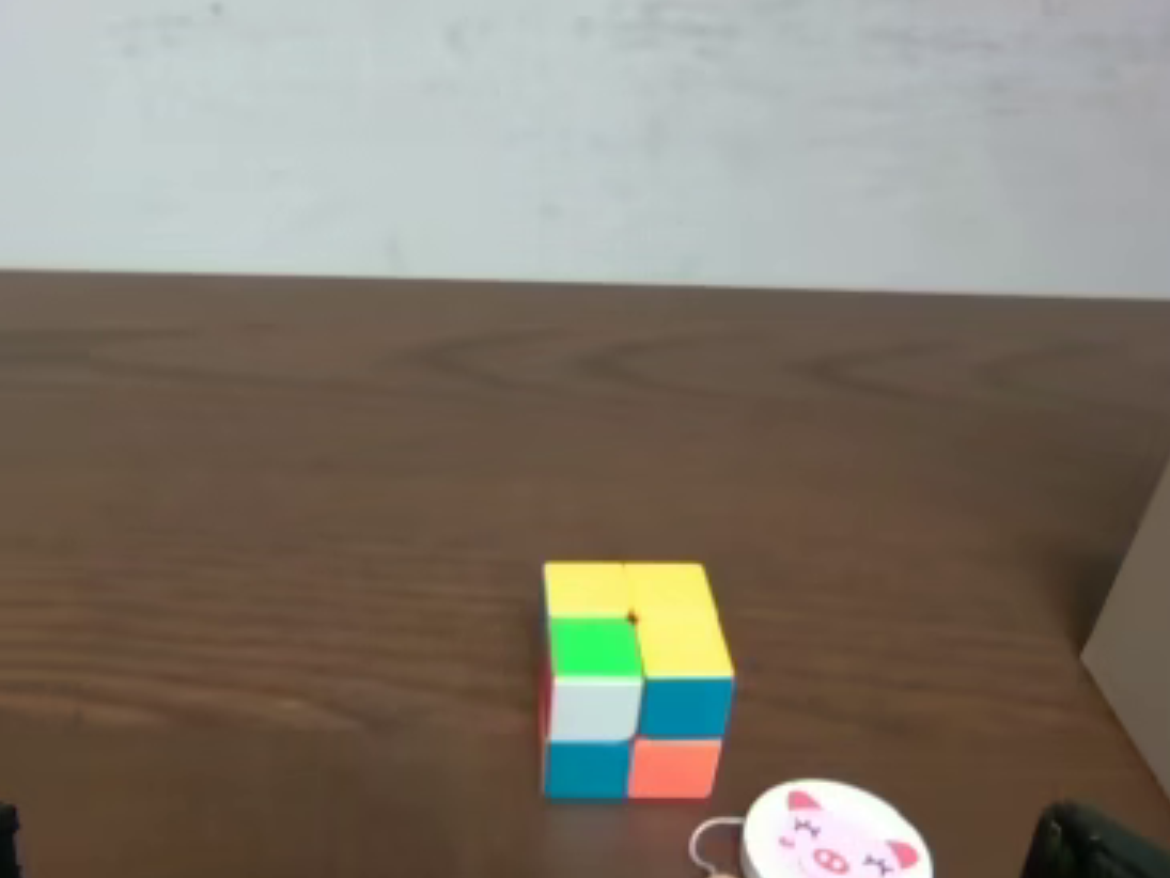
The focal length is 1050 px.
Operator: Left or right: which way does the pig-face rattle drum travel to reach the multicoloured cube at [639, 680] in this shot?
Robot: Left.
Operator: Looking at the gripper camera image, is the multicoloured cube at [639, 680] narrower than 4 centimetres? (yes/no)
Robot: No.
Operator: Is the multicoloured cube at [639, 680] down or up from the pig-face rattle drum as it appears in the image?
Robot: Up.
